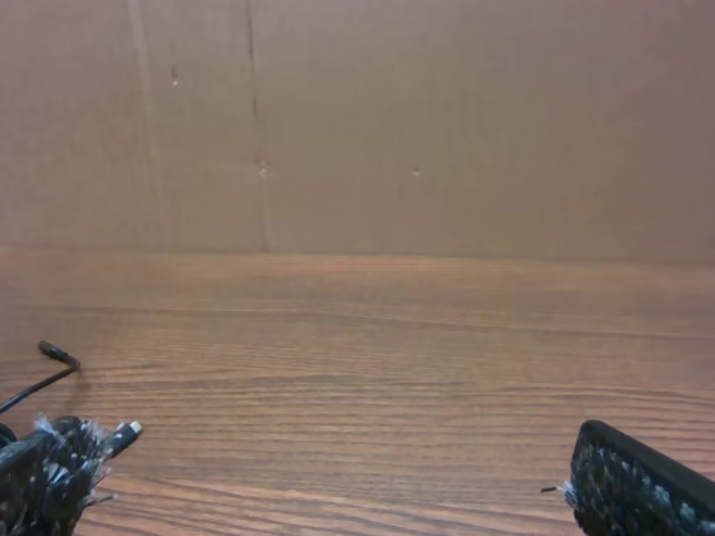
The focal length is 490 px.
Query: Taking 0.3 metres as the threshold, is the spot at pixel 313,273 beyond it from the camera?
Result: yes
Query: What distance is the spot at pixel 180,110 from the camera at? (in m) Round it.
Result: approx. 0.58 metres
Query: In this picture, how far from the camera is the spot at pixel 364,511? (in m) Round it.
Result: approx. 0.29 metres
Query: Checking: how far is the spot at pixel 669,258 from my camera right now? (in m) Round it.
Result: approx. 0.61 metres
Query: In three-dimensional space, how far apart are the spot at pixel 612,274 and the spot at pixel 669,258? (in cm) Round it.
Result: approx. 9 centimetres
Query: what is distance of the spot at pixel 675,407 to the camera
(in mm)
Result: approx. 374 millimetres
